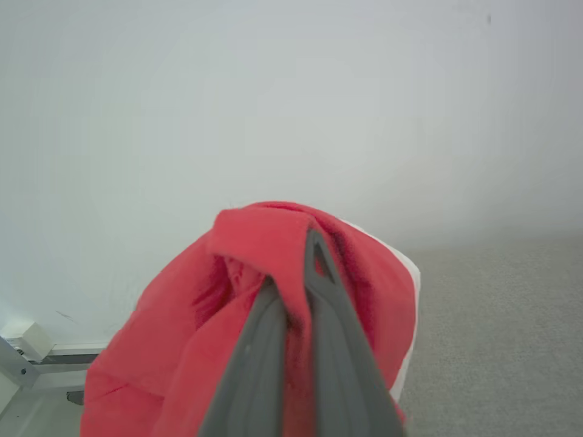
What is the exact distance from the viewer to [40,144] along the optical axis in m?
0.487

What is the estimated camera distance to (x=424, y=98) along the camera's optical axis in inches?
15.86

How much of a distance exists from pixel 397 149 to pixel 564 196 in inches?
10.97

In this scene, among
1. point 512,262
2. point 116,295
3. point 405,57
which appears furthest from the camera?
point 116,295

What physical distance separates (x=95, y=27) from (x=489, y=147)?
1.907ft

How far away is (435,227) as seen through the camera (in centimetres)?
48.2

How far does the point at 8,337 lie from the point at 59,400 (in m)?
0.189

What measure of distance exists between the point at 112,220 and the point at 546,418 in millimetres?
633

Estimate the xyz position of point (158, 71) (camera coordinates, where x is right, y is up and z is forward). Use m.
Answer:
(-0.187, 0.209, 0.423)

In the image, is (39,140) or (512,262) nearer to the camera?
(512,262)

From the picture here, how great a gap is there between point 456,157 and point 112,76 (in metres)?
0.518

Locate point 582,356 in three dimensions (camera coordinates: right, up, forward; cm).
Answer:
(23.9, -11.3, 21.9)

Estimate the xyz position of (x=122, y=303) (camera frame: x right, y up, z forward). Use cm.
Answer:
(-36.4, -18.4, 62.7)

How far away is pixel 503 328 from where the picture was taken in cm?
25.8

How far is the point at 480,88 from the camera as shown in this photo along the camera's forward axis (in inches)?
15.32

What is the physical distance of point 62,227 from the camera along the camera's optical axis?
1.821ft

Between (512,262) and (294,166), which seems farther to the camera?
(294,166)

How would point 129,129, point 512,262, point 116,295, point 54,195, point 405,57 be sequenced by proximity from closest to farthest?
point 512,262, point 405,57, point 129,129, point 54,195, point 116,295

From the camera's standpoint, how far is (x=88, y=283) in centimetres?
61.2

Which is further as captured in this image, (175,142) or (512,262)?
(175,142)

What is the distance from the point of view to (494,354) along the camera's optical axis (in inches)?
9.38

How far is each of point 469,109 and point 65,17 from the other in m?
0.574

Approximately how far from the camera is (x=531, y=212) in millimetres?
454
